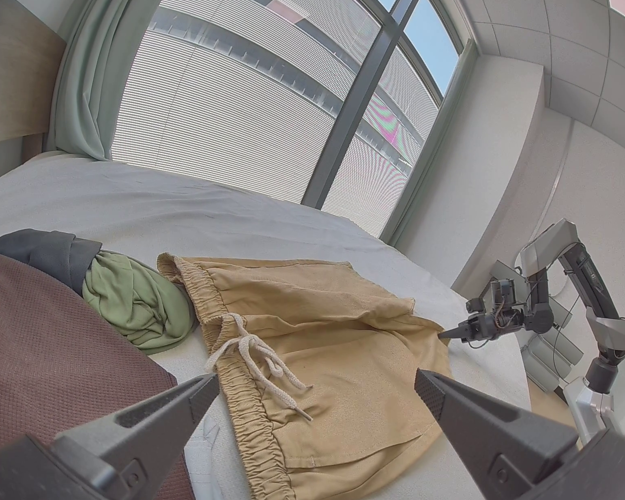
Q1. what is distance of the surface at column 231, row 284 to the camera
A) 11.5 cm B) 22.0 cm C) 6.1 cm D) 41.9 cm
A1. B)

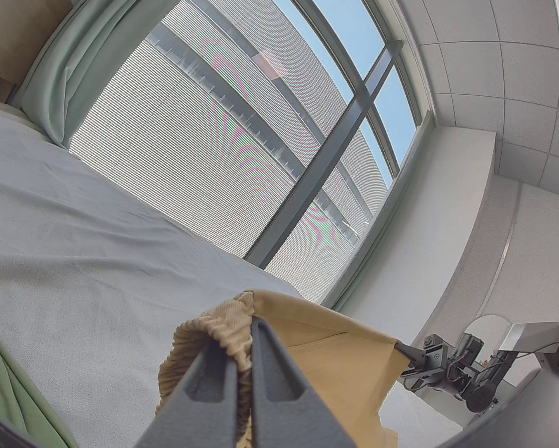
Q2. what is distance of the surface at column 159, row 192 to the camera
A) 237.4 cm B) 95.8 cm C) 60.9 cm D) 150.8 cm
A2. B)

